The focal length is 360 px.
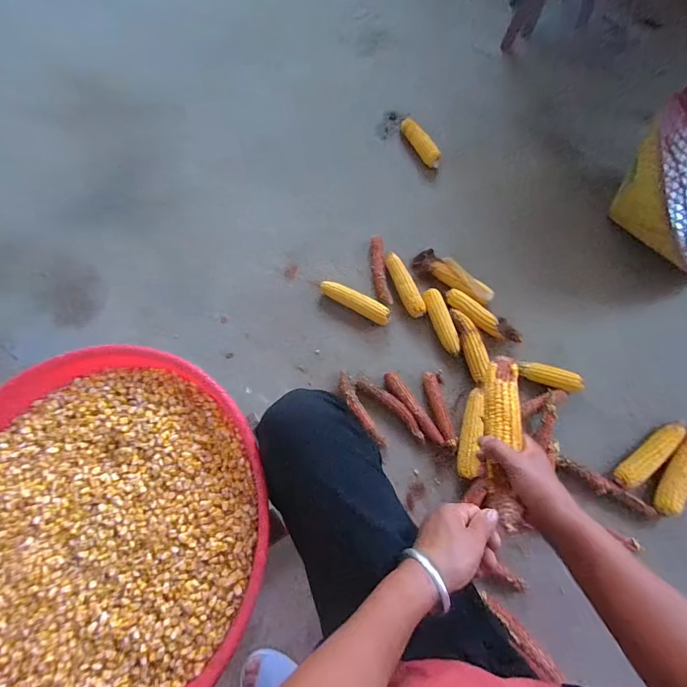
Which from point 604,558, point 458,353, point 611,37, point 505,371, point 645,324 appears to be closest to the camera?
point 604,558

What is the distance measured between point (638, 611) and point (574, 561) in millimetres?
58

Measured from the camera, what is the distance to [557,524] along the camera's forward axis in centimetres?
39.4

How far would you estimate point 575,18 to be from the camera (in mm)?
1336

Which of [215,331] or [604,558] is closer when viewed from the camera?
[604,558]

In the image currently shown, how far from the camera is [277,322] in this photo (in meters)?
0.988

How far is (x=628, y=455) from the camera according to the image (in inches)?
34.71

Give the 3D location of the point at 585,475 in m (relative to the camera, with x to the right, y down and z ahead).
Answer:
(0.541, 0.295, 0.808)

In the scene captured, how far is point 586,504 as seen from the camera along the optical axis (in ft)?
2.635

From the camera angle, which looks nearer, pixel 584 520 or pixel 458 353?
pixel 584 520

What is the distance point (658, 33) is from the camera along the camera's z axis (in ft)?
3.912

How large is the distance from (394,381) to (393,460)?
0.190 meters

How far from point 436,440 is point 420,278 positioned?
44.2cm

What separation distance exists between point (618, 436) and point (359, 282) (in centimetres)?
77.0

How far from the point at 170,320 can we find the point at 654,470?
1225mm

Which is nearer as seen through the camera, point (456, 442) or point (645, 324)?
point (456, 442)

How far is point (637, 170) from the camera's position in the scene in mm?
920

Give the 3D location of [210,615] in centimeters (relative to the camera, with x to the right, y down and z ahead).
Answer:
(-15.6, 31.8, 41.3)

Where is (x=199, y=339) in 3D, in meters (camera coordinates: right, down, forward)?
(-0.387, -0.010, 0.975)

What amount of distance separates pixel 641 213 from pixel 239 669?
1.387m

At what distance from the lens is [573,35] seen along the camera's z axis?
1360 mm

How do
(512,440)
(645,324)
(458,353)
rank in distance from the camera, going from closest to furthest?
(512,440) → (458,353) → (645,324)

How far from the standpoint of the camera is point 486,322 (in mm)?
951
